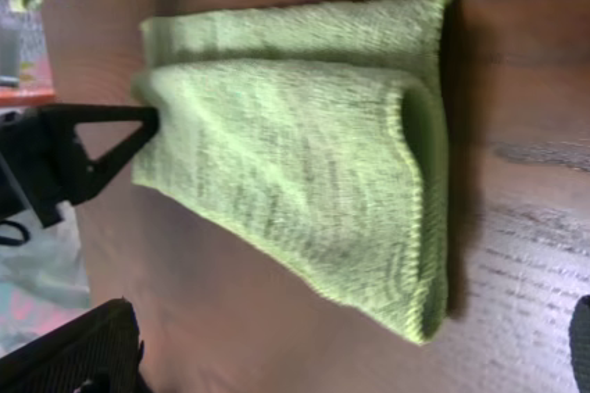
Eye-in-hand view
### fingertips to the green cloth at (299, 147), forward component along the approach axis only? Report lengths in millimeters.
101 millimeters

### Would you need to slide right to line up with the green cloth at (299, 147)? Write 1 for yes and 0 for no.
0

